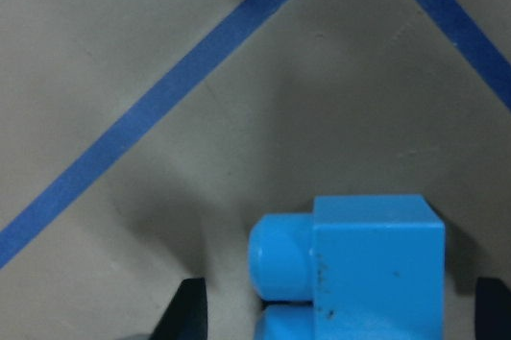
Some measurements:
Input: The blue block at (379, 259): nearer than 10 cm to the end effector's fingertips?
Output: Yes.
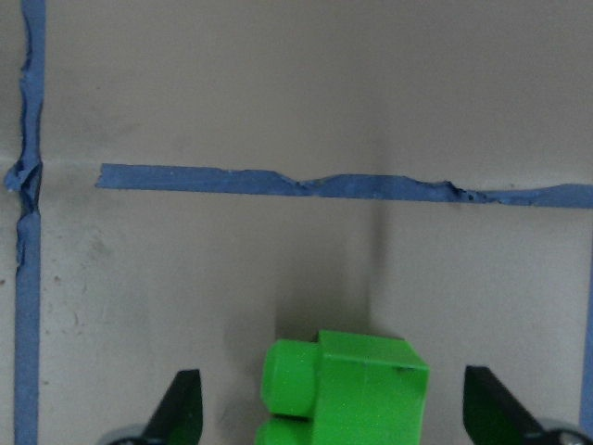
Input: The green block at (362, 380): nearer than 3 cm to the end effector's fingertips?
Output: Yes.
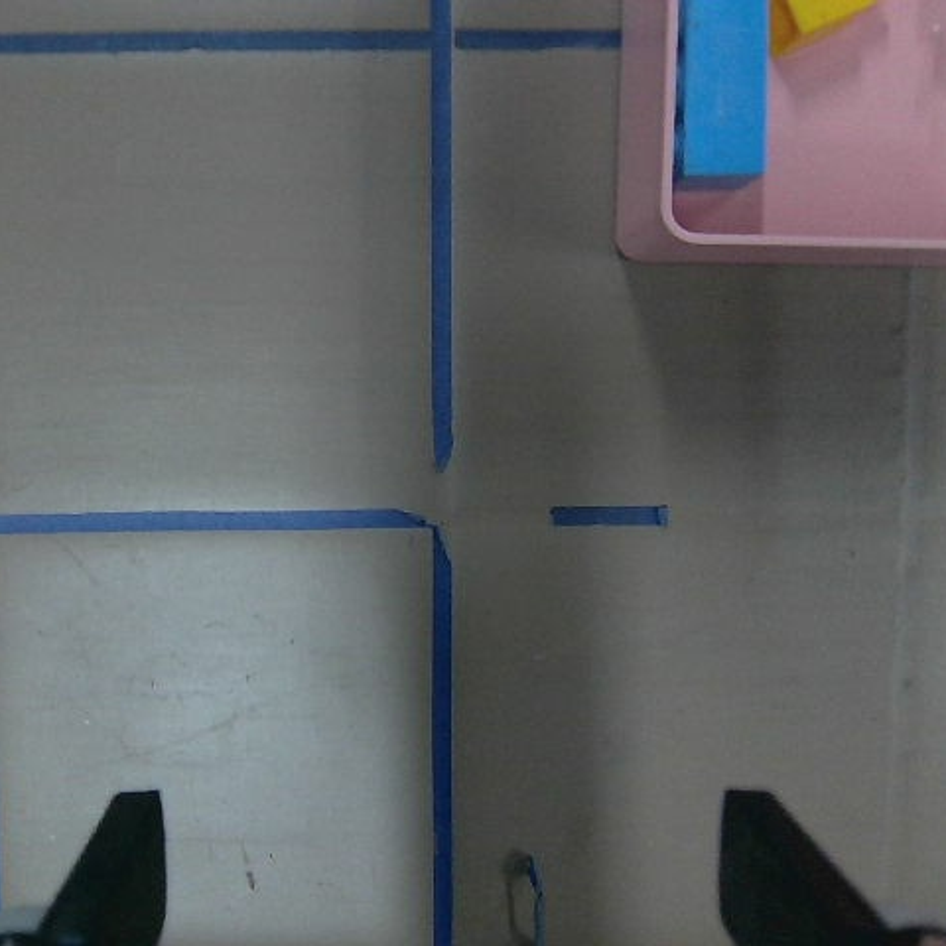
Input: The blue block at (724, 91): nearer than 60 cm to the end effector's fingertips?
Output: Yes.
